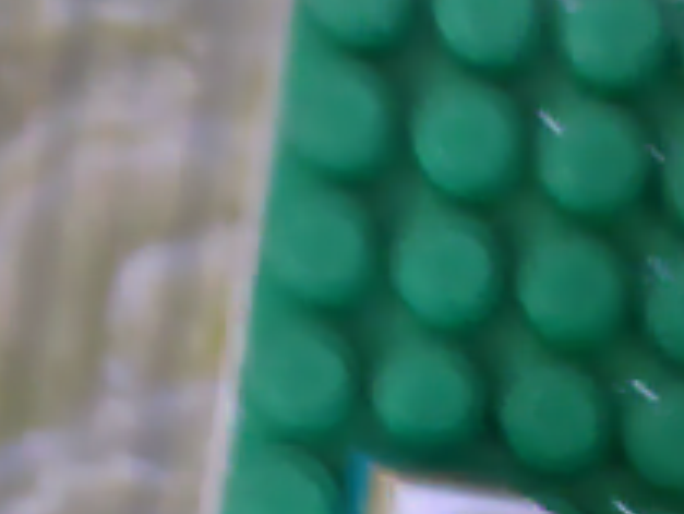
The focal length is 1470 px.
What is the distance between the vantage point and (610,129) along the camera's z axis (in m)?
0.369

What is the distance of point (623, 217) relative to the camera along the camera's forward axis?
37.5 centimetres

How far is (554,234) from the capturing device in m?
0.373

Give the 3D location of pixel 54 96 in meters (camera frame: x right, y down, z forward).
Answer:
(-0.081, -0.045, 0.413)

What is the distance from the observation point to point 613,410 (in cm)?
37.4

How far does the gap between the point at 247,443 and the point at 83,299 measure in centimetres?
7.5

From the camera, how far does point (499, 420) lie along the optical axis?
370 millimetres

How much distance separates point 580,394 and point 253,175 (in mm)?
114

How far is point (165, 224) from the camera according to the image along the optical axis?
41.7 cm

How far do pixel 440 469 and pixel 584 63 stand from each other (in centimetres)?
10.5

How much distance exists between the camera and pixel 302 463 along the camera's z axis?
0.360 metres

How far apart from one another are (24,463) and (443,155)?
148mm

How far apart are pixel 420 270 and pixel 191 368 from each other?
8.6cm

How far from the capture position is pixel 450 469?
0.368 metres

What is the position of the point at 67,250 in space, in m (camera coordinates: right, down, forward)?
(-0.077, -0.002, 0.412)

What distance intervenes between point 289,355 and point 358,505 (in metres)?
0.040

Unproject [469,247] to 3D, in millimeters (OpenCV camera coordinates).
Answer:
(31, -2, 363)

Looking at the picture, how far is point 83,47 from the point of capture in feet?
1.359
